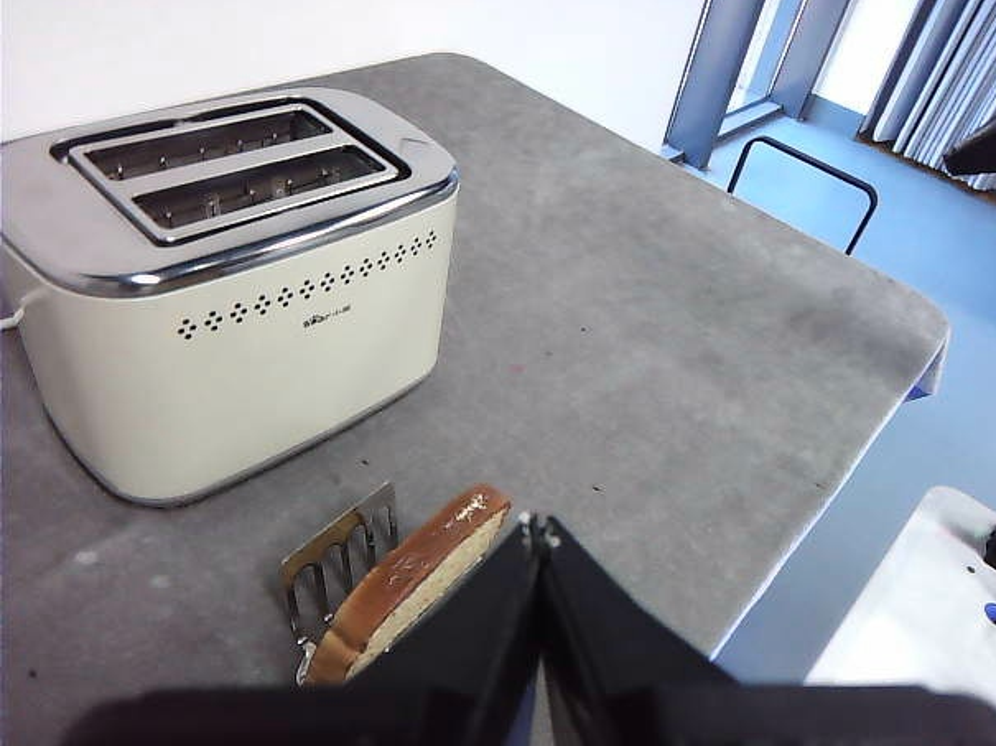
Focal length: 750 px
- Quick one: lateral offset from the jaws to the toaster at (224, 265) (cm)? Reply in plain English.
- Probably 15.3 centimeters to the left.
- What's the forward offset of the toaster at (224, 265) from the fingertips along the tool axis (cm)? Reply in plain English.
- 25.0 centimeters or so.
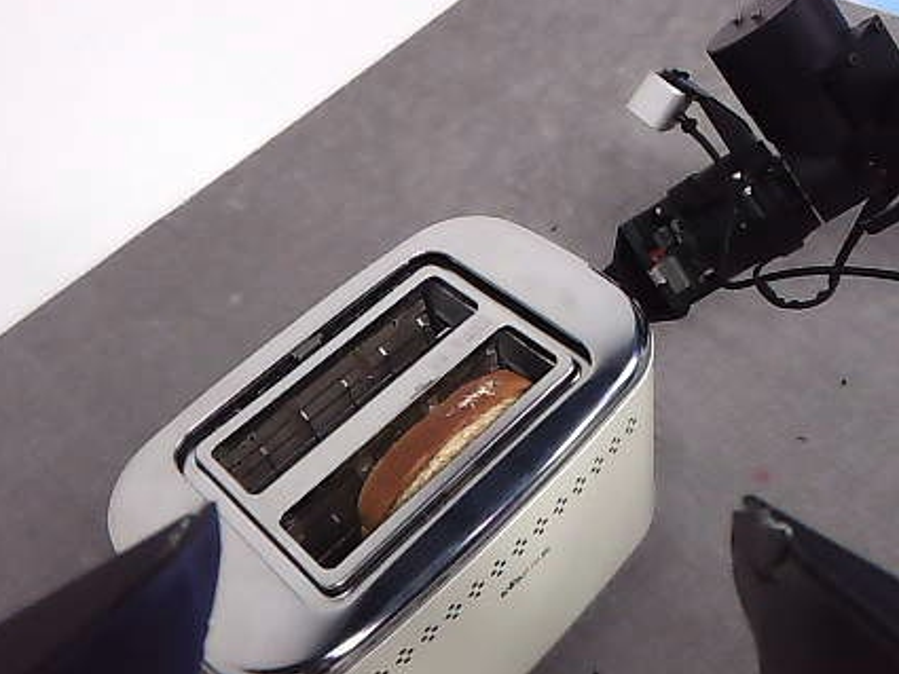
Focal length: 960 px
- Quick one: lateral offset from the jaws to the toaster at (367, 639) (cm)? Reply in plain English.
- Probably 4.3 centimeters to the left.
- What's the forward offset of the toaster at (367, 639) from the fingertips along the tool axis (cm)? Reply in plain English.
- 19.4 centimeters or so.
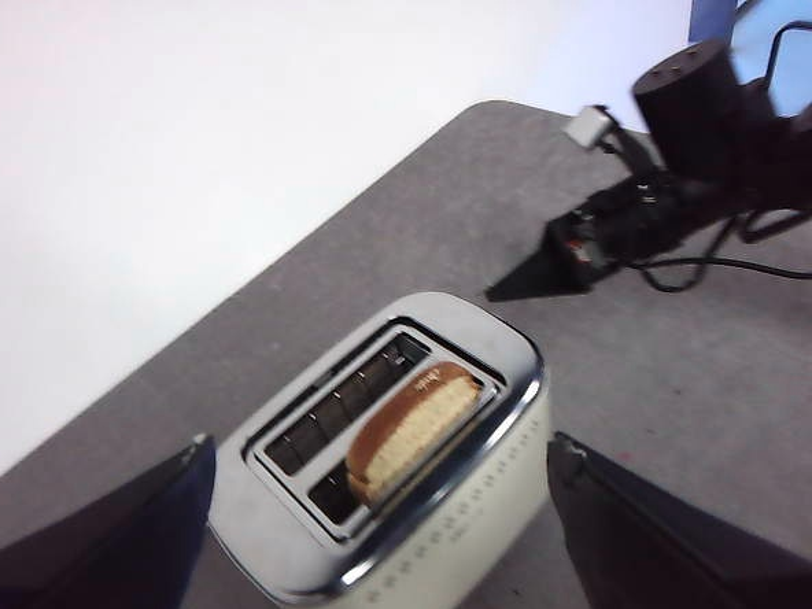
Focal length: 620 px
- Quick one: lateral offset from the jaws to the toaster at (368, 579) (cm)? Reply in plain English.
- Probably 0.9 centimeters to the left.
- What's the forward offset of the toaster at (368, 579) from the fingertips along the tool axis (cm)? Reply in plain English.
- 18.5 centimeters or so.
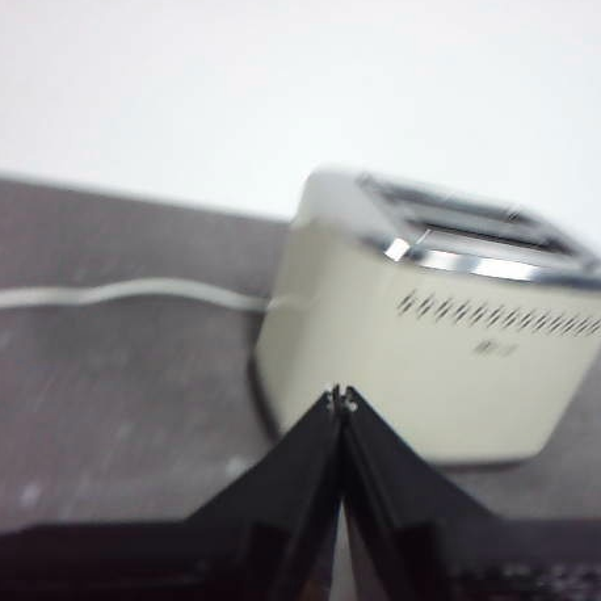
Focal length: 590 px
- Quick one: lateral offset from the jaws to the toaster at (466, 315) (cm)? Reply in plain English.
- Probably 8.1 centimeters to the right.
- What's the forward offset of the toaster at (466, 315) from the fingertips along the tool axis (cm)? Reply in plain English.
- 23.9 centimeters or so.
